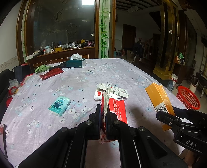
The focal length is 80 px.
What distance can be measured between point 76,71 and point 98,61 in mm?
278

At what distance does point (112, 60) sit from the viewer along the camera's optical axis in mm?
722

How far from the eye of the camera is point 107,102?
0.101 metres

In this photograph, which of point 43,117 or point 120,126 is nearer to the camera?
point 120,126

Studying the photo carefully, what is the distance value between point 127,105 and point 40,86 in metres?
0.433

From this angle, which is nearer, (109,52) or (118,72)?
(118,72)

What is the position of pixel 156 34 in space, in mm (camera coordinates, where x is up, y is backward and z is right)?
(2951, -3092, 3081)

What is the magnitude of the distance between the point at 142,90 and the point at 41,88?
0.496m

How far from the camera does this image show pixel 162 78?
1626 mm

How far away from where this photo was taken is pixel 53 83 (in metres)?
0.360

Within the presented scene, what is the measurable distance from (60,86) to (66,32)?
1.046 metres

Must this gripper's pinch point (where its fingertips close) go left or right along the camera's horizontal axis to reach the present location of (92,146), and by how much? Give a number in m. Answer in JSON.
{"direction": "left", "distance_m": 0.024}

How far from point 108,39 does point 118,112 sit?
1288 millimetres

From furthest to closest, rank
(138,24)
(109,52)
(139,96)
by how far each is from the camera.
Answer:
1. (138,24)
2. (109,52)
3. (139,96)

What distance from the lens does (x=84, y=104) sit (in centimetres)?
25.8

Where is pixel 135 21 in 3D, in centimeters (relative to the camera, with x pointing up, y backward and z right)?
(399.5, -336.6, 200.8)

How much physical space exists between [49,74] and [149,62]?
9.890ft

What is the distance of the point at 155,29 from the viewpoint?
3.061 m

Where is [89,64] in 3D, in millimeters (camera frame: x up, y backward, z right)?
(172, -610, -108)

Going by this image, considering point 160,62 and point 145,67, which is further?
point 145,67

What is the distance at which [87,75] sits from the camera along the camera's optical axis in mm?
446

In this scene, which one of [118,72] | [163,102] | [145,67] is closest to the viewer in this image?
[163,102]

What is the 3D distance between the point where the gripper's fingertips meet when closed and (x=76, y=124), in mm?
116

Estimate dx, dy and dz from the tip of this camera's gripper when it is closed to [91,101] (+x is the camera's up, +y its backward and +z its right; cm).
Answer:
(-1.8, -14.1, -3.9)

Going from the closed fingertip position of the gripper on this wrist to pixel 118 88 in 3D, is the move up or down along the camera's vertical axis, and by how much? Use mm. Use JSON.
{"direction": "up", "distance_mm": 27}

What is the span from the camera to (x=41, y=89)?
0.315m

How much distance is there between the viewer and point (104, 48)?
1.204 m
